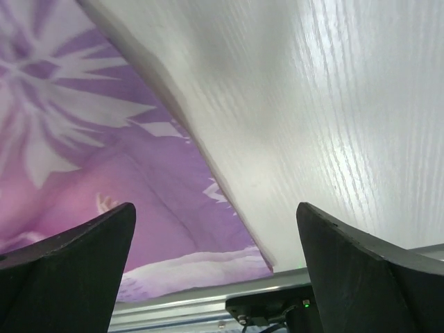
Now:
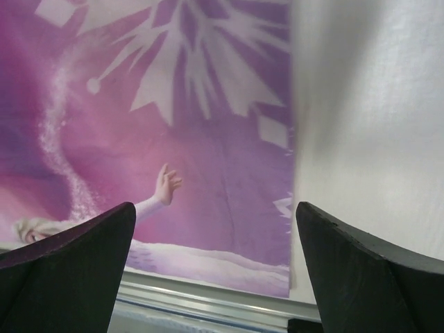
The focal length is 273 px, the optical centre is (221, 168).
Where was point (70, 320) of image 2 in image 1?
on the gripper
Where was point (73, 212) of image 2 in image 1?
out of view
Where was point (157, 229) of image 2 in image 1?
hidden
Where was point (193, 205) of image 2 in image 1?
hidden
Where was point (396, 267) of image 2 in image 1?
on the gripper
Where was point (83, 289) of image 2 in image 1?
on the gripper
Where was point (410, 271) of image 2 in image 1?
on the gripper
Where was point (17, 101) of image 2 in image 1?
out of view
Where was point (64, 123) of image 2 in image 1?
out of view
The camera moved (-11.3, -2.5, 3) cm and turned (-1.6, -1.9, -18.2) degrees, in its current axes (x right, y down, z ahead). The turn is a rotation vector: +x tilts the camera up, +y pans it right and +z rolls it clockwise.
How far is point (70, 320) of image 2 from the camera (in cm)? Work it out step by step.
In image 1: it moves with the camera, so can't triangulate
Depth ~ 8.4 cm
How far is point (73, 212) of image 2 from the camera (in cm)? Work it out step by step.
In image 1: out of view, so can't triangulate
Depth ~ 28.8 cm
